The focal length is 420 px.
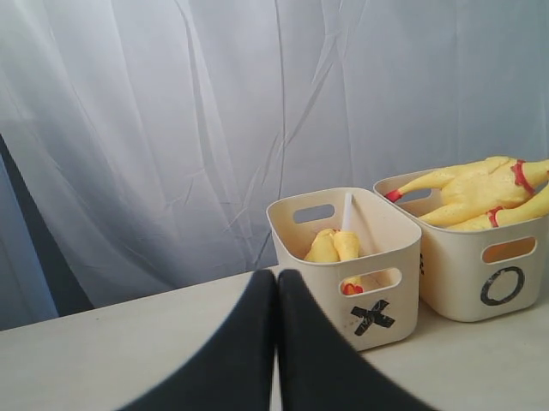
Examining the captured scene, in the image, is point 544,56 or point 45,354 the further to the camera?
point 544,56

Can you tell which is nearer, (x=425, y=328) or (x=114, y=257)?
(x=425, y=328)

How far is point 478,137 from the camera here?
37.30 inches

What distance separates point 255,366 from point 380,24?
863 mm

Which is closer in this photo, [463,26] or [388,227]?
[388,227]

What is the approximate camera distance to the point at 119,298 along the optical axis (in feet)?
3.52

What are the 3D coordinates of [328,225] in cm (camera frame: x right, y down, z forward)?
(9.9, 7.0, 74.8)

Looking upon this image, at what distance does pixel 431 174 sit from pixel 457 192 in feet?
0.21

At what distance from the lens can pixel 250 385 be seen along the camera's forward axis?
0.06m

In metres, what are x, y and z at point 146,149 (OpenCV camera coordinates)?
(-0.253, -0.073, 0.844)

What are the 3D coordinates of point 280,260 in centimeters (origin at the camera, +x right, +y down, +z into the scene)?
(1.1, 11.3, 63.8)

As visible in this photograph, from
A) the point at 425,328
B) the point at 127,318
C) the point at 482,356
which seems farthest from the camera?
the point at 127,318

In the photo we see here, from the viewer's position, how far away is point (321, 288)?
0.51 m

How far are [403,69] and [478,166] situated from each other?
30.6cm

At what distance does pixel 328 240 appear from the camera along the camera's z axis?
26.52 inches

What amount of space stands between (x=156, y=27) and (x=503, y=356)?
74.1cm

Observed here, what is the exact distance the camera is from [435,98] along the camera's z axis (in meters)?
0.90

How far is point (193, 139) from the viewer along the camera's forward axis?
84.1cm

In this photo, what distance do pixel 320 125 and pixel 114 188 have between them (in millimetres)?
447

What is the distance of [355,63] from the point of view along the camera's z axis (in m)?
0.85

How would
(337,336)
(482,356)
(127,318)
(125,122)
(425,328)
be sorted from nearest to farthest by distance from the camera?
(337,336), (482,356), (425,328), (127,318), (125,122)

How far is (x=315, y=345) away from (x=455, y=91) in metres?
0.94

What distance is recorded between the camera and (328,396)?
0.202ft
